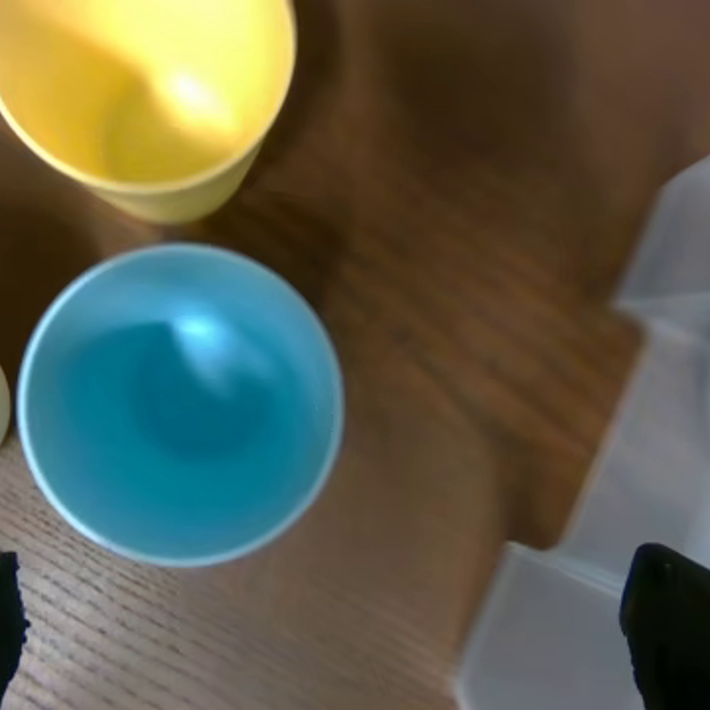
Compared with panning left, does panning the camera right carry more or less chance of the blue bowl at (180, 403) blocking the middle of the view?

less

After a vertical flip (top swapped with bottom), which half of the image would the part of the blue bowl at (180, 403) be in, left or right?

left

